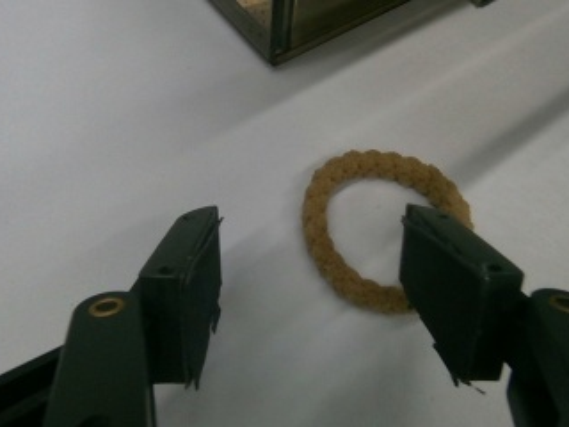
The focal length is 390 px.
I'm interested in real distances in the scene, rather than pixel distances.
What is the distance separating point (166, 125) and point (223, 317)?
0.242 feet

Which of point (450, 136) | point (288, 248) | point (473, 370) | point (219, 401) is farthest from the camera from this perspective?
point (450, 136)

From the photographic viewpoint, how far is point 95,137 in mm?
137

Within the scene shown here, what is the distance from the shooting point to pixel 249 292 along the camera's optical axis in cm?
11.8

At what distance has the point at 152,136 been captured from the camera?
0.139 meters

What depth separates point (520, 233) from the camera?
13.4cm

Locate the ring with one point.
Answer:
(379,173)

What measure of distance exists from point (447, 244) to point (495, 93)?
0.372 feet

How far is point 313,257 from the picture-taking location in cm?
11.9

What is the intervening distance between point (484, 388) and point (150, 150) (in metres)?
0.130

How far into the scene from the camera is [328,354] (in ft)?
0.367

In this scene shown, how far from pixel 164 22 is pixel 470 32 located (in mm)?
137

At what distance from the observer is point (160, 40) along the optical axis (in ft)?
0.525

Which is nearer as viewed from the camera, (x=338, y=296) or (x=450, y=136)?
(x=338, y=296)

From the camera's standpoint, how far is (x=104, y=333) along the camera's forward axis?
0.057 metres

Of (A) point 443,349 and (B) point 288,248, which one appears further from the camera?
(B) point 288,248

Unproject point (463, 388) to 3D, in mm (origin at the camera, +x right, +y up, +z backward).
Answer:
(51, -50, -111)

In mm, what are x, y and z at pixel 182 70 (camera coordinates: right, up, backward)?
(-41, 58, -154)
